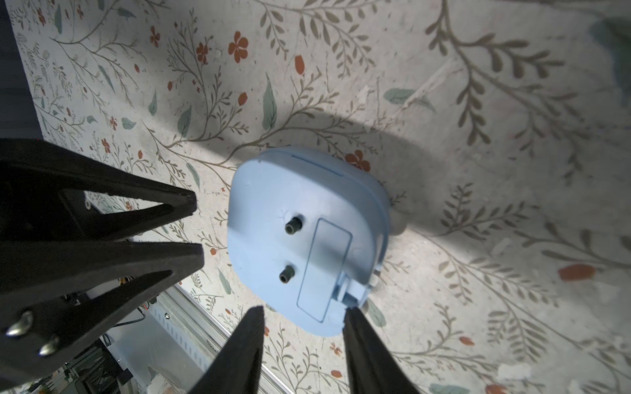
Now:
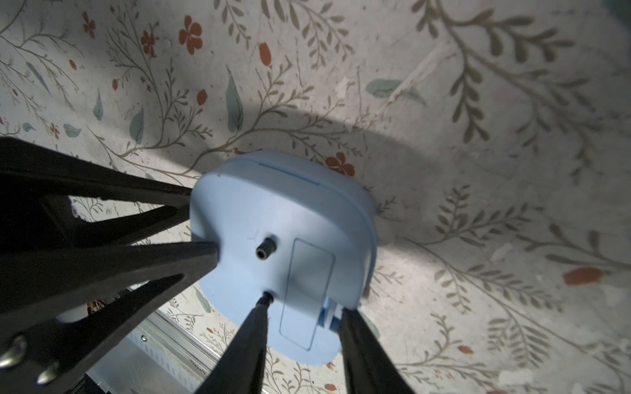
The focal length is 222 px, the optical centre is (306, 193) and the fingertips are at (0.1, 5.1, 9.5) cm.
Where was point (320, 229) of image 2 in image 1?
[341, 211]
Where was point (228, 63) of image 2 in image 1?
[267, 71]
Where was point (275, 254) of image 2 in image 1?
[300, 232]
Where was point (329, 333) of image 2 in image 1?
[341, 306]
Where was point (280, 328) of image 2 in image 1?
[297, 301]
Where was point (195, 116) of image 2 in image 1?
[235, 114]
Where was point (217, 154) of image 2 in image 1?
[250, 148]
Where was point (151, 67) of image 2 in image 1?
[203, 72]
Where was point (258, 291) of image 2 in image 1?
[281, 264]
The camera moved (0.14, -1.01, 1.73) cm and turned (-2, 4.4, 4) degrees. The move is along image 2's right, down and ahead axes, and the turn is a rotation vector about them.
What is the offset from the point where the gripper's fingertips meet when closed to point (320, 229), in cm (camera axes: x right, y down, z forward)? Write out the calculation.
Match in image 1: (341, 211)
Lens distortion: small
Corrected for the turn = (341, 211) rotated by (2, -4.4, -4) degrees = (325, 201)
Parallax in y = 201 - 229 = -28 px
Pixels from centre = 201 - 193 = 8 px
Depth = (focal length · move down - pixels from centre · move ahead) / parallax = (222 · (-1.01) - 8 · 1.73) / (-28) = (-224.22 - 13.84) / (-28) = -238.06 / (-28) = 8.5 cm
Right of the camera = (x - centre x) · depth / focal length = (320 - 306) · 8.5 / 222 = 0.5 cm
Down from the camera = (y - centre y) · depth / focal length = (229 - 193) · 8.5 / 222 = 1.4 cm
Offset = (right, down, depth) - fingertips = (0.5, 1.4, 8.5) - (0.1, 5.1, 9.5) = (0.4, -3.7, -1.0) cm
Between the fingers? no
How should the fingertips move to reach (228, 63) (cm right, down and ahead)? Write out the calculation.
Match in image 1: (267, 71)
Lens distortion: small, but non-square pixels can throw off triangulation
Depth ≈ 11.8 cm
Right of the camera ≈ -4.1 cm
Down from the camera ≈ -6.4 cm
Offset = (right, down, depth) - fingertips = (-4.1, -6.4, 11.8) - (0.1, 5.1, 9.5) = (-4.2, -11.5, 2.3) cm
Between the fingers? no
